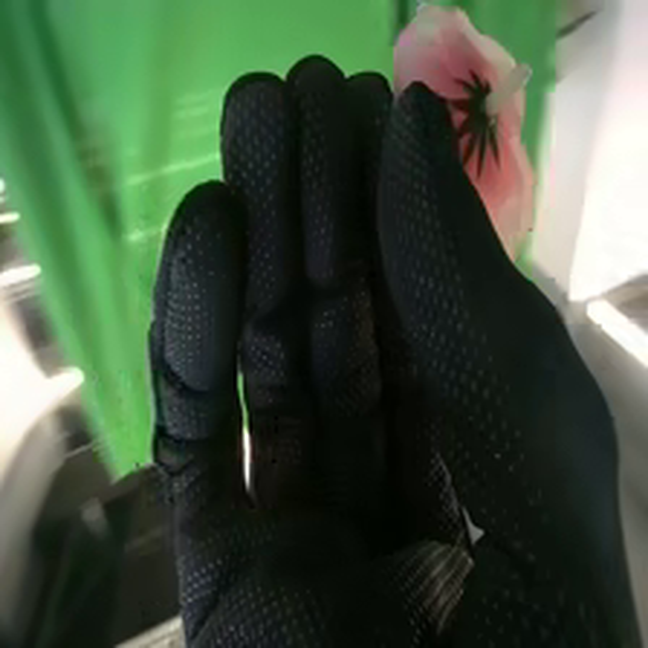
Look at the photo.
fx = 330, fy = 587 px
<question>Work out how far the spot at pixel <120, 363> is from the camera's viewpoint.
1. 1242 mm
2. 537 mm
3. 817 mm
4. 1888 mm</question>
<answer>1</answer>
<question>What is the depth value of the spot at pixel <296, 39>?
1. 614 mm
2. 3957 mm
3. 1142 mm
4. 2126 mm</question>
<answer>3</answer>
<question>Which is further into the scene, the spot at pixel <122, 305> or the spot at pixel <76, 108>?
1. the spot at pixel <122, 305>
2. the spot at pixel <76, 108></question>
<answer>1</answer>
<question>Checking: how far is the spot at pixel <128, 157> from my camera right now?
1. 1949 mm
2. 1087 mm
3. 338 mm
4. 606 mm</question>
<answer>2</answer>
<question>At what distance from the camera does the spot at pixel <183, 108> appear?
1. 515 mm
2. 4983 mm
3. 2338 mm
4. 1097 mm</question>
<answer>4</answer>
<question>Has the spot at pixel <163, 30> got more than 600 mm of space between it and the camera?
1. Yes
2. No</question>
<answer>1</answer>
